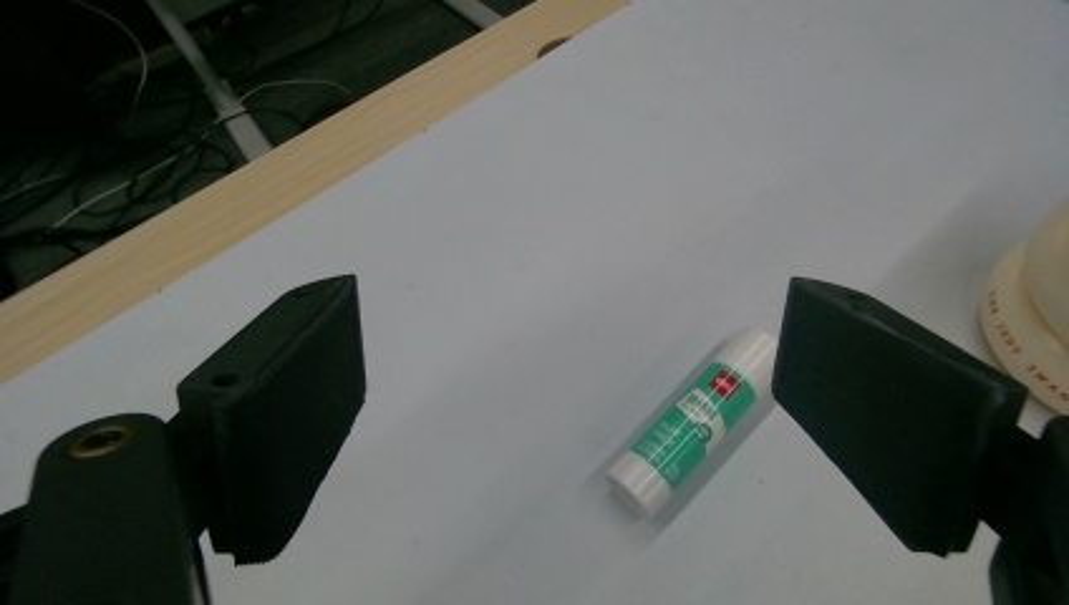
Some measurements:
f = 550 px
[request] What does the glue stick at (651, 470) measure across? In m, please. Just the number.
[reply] 0.024
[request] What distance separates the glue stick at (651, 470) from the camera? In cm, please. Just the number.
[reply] 21.9
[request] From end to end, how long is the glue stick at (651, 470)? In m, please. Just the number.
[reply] 0.097
